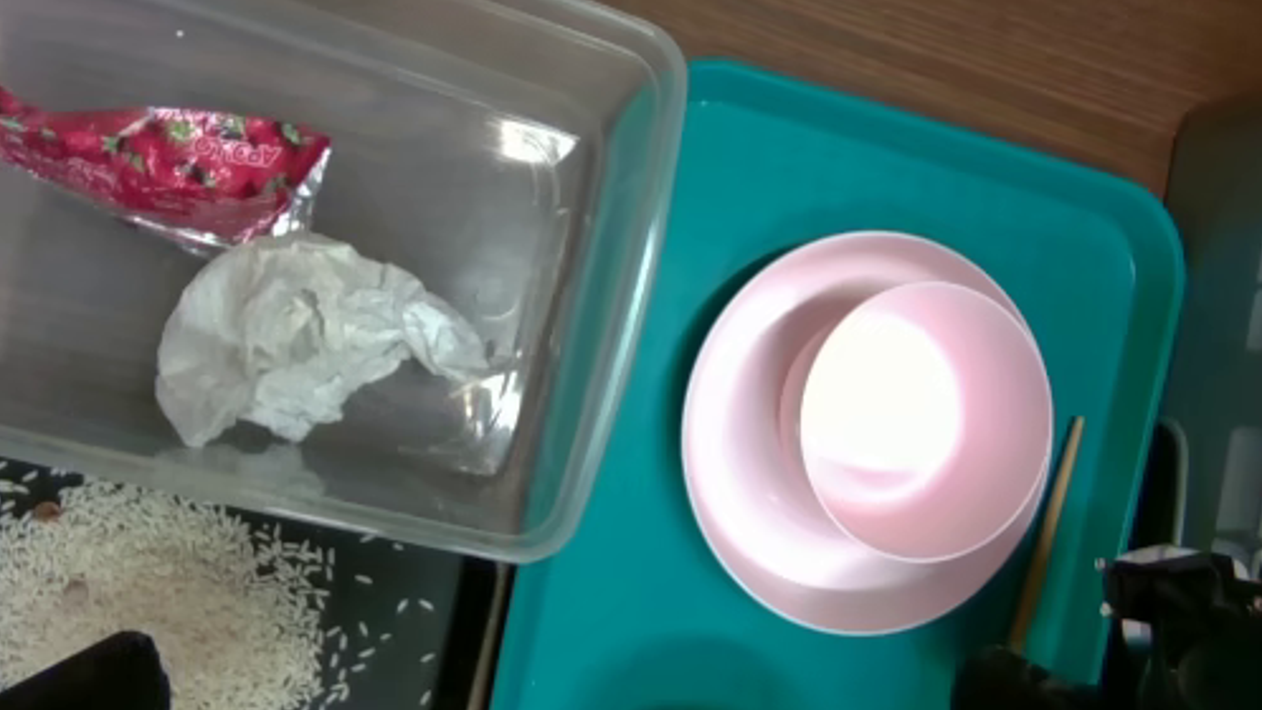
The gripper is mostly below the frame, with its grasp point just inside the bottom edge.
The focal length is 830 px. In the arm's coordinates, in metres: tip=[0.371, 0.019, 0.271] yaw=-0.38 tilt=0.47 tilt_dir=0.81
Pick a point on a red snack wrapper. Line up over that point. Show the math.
Red snack wrapper: pixel (209, 173)
Spot straight below the gripper: (444, 451)
Error right in the image ≈ -0.096 m
Error up in the image ≈ 0.114 m
Image right, in the arm's axes = (cos(yaw), sin(yaw)) = (cos(-0.38), sin(-0.38)) = (0.929, -0.371)
Image up, in the arm's axes = (-sin(yaw), cos(yaw)) = (0.371, 0.929)
Move = error right * image right + error up * image up = -0.096 * (0.929, -0.371) + 0.114 * (0.371, 0.929) = (-0.047, 0.142) m
Goal = tip + move = (0.371, 0.019) + (-0.047, 0.142) = (0.324, 0.161) m
Length of the move = sqrt((-0.047)^2 + 0.142^2) = 0.150 m
Lined up to begin with (within 0.02 m)? 0.150 >= 0.02, so no
